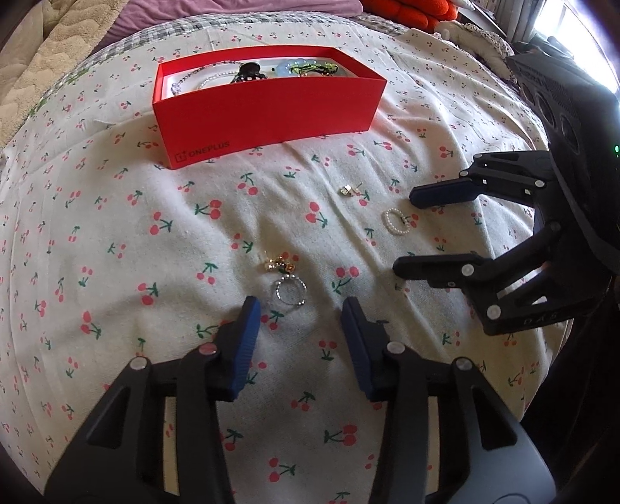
how far between the open red cardboard box at (x=267, y=112) and the cherry-print white cotton sheet at (x=116, y=240)
In cm, please. Just the number.
13.0
checking depth order, point (x=113, y=329) or the cherry-print white cotton sheet at (x=116, y=240) nearer the camera?
point (x=113, y=329)
Distance of the open red cardboard box at (x=267, y=112) from the lens? In cm, please. Just the number.
14.6
